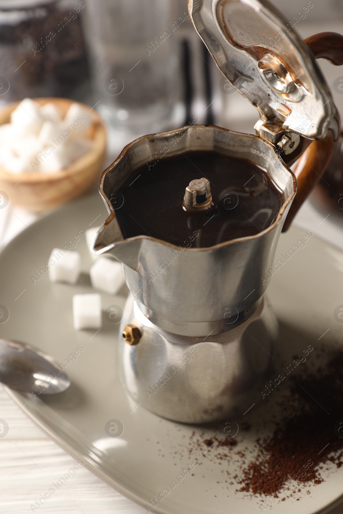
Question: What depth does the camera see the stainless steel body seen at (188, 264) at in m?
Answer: 0.297 m.

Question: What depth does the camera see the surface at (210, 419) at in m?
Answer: 0.357 m.

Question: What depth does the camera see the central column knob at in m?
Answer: 0.314 m.

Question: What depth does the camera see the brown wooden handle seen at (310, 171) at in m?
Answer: 0.354 m.

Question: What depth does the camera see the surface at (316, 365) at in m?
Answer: 0.382 m.

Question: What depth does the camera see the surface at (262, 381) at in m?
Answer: 0.368 m.

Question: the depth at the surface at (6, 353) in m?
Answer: 0.378 m.

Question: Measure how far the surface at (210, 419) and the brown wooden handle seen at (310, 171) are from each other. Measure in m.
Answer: 0.131 m.

